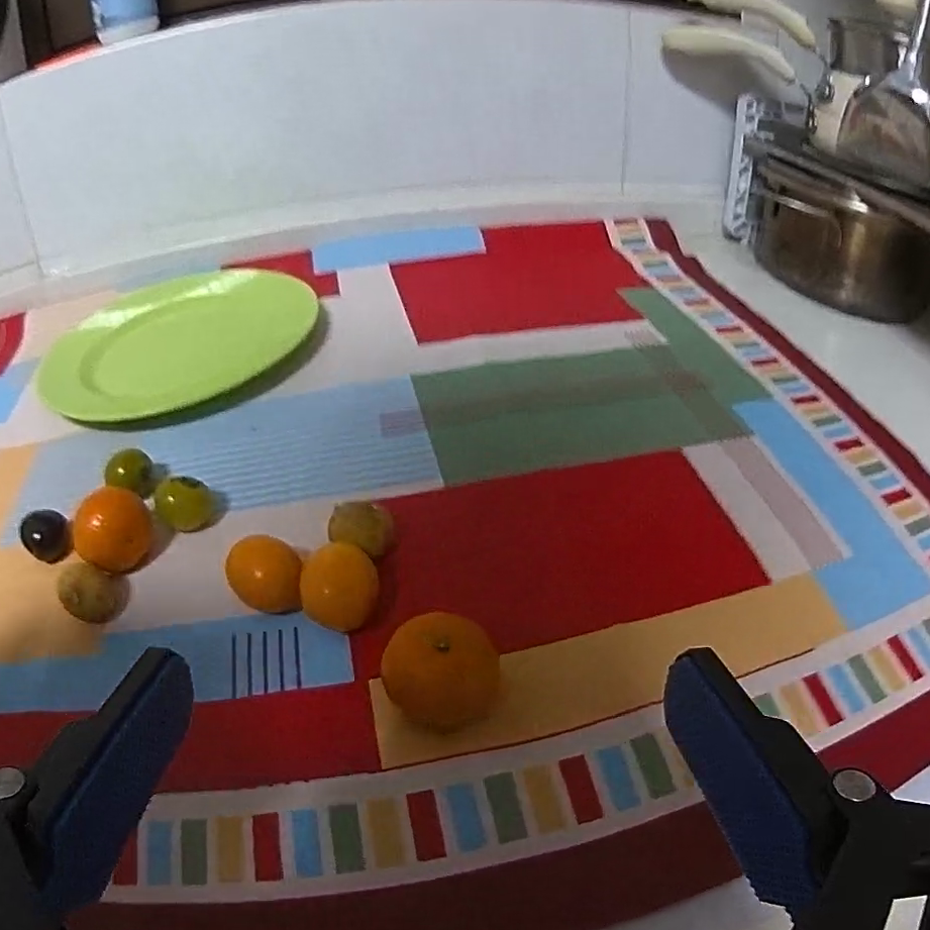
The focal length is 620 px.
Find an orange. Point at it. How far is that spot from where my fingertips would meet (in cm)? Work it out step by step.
Where the fingertips would meet: pixel (434, 643), depth ≈ 12.9 cm
Orange: pixel (438, 663), depth ≈ 19.6 cm
Ahead = object depth - fingertip depth = 19.6 - 12.9 = 6.7 cm
Right of the fingertips ≈ 0.2 cm
Down from the fingertips ≈ 2.6 cm
Straight-line distance = √(ahead² + right² + down²) = √(6.7² + 0.2² + 2.6²) = 7.2 cm
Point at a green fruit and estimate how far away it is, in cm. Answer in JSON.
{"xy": [186, 504], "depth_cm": 27.9}
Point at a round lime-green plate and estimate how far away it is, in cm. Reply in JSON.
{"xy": [186, 340], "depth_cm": 44.1}
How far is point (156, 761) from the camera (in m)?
0.088
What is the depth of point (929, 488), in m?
0.284
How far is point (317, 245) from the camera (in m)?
0.536
